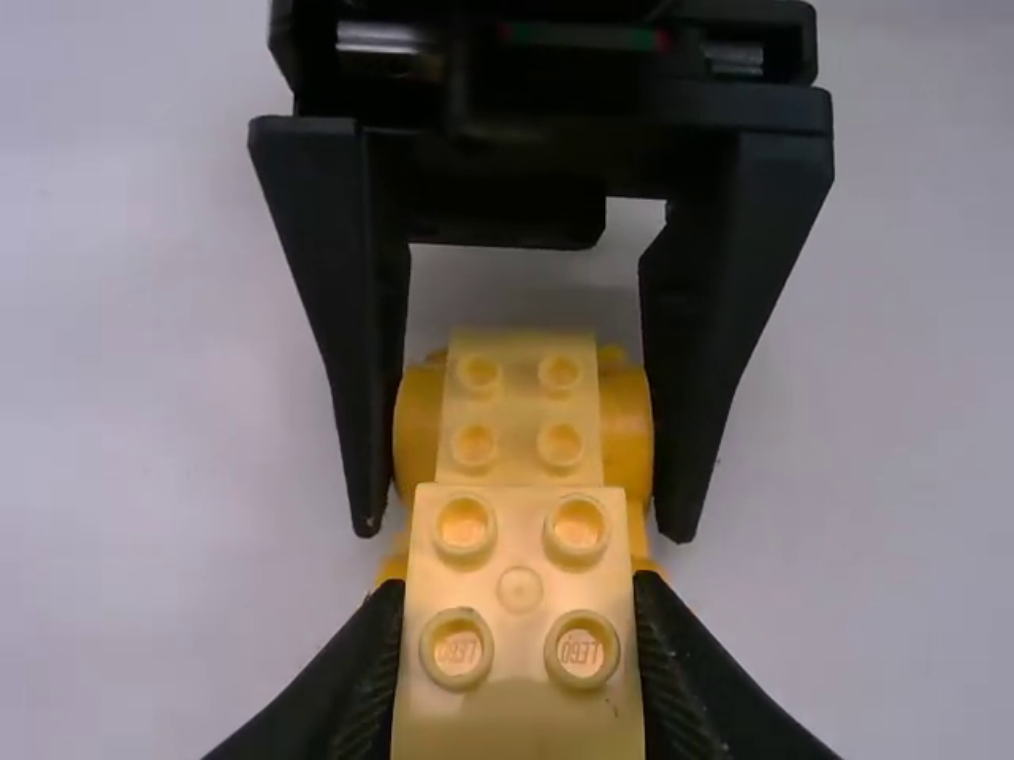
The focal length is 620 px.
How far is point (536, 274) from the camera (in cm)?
19.6
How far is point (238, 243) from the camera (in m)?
0.209
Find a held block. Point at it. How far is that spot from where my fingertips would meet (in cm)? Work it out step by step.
Where the fingertips would meet: pixel (523, 610), depth: about 9.5 cm
Held block: pixel (522, 711), depth: about 7.7 cm
Forward = object depth - fingertip depth = 7.7 - 9.5 = -1.8 cm
Right of the fingertips: about 0.0 cm
Down from the fingertips: about 0.6 cm
Distance = sqrt(forward^2 + right^2 + down^2) = sqrt((-1.8)^2 + 0.0^2 + 0.6^2) = 1.9 cm
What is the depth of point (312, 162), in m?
0.104
